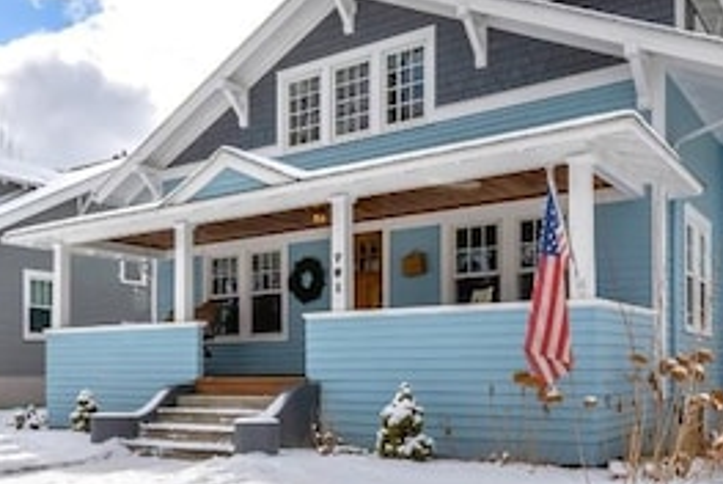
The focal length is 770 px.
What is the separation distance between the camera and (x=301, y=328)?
1231 cm

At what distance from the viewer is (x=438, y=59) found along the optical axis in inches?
473

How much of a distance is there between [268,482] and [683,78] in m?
7.92

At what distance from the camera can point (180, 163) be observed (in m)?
14.2

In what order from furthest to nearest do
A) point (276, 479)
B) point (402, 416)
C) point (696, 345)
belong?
point (696, 345) > point (402, 416) > point (276, 479)

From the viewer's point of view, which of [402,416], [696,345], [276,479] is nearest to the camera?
[276,479]

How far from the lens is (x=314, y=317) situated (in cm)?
941

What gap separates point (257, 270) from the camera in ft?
42.6

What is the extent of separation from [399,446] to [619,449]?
2.31 meters

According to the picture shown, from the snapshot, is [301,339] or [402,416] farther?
[301,339]

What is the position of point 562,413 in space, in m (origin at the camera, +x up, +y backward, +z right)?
(-1.77, -8.06, 1.96)

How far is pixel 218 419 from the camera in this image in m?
9.30

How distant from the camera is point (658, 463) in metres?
4.62

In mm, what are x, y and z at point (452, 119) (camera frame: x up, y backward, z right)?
(1680, -11745, 1188)

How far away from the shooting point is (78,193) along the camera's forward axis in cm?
1681

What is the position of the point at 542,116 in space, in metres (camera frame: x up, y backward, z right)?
(1.60, -11.21, 2.32)

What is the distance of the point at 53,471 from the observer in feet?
23.8

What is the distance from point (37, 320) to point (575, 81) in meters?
12.6

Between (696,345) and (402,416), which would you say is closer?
(402,416)

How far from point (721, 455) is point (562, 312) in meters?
2.36

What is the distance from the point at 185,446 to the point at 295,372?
158 inches

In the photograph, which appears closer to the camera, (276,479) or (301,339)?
(276,479)

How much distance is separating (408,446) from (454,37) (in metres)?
6.45
